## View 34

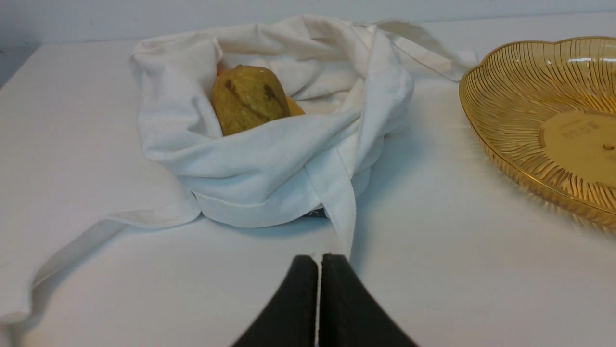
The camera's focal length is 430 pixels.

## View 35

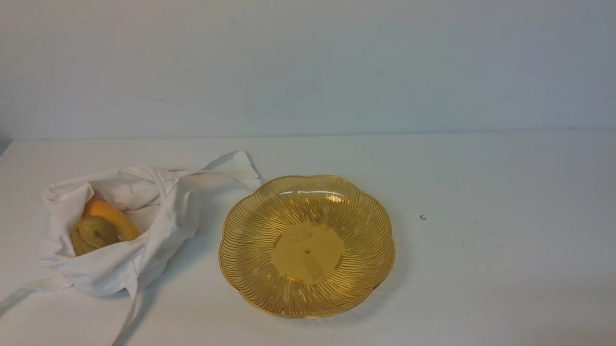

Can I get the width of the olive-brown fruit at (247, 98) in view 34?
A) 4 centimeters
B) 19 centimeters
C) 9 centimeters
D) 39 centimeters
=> A)
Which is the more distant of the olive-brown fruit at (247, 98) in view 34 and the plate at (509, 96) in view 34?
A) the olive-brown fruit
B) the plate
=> B)
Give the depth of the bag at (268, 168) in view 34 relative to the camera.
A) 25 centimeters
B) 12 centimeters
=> A)
